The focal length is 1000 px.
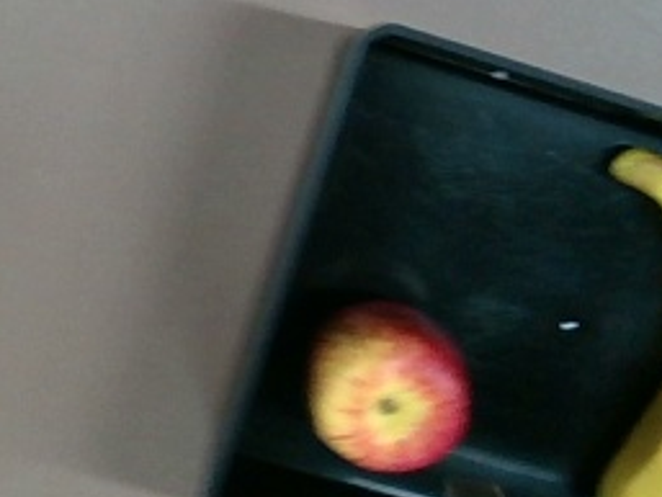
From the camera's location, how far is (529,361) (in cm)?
51.5

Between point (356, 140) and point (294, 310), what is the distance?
8.9 centimetres

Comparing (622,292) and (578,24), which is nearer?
(578,24)

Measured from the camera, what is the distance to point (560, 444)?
20.83 inches

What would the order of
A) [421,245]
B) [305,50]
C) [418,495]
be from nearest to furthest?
1. [305,50]
2. [421,245]
3. [418,495]

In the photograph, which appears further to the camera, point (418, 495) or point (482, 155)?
point (418, 495)

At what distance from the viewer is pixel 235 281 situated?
1.610 feet

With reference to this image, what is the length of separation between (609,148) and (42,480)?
1.070 ft

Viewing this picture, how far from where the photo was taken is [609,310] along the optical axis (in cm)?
51.1

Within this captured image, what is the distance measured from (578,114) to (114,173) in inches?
8.67

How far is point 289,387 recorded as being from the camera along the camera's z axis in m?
0.51

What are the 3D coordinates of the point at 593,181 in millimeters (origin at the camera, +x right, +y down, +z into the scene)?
(123, -33, 490)

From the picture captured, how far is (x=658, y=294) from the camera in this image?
511 mm

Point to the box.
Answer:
(287, 274)

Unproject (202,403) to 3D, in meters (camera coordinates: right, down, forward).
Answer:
(-0.066, 0.077, 0.508)

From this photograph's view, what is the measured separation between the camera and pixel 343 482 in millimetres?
527

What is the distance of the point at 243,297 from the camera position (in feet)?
1.62

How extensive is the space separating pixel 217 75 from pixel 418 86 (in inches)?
3.69
